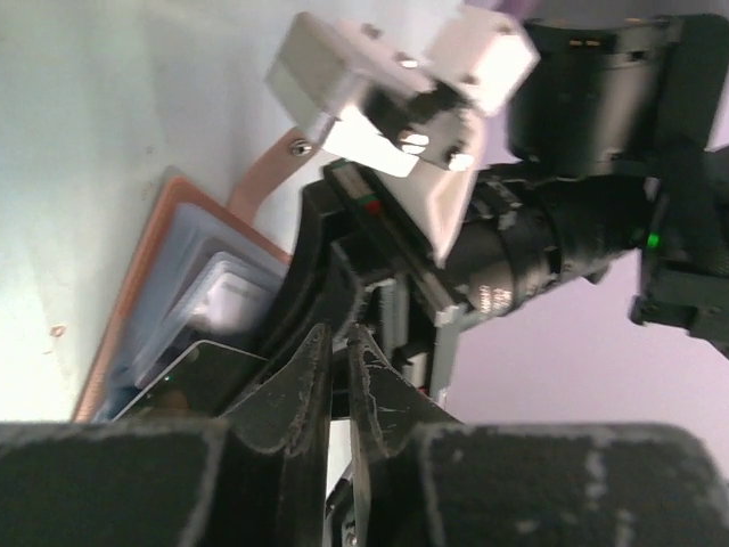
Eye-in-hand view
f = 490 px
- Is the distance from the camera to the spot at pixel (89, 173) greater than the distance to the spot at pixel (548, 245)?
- nope
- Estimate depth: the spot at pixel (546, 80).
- 6.6 inches
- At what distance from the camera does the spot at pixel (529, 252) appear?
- 7.7 inches
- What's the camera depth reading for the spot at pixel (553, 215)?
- 7.8 inches
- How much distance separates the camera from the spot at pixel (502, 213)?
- 7.4 inches
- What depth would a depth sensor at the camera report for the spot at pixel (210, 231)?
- 7.3 inches
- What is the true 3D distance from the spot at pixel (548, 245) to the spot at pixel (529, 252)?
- 0.4 inches
